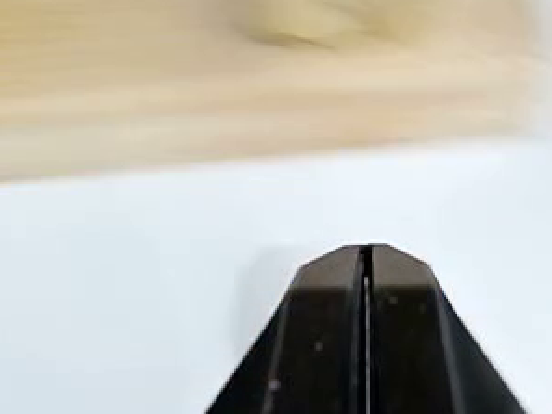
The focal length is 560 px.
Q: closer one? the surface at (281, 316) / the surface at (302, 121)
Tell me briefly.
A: Should be the surface at (281, 316).
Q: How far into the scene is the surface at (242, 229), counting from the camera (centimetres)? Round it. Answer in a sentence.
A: The depth is 15 centimetres.
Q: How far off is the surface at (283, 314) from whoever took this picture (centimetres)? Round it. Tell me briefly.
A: Estimated at 7 centimetres.
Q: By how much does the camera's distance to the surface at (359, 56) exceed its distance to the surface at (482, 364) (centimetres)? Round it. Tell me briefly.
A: Around 9 centimetres, I think.
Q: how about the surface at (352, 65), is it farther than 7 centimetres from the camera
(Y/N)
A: Y.
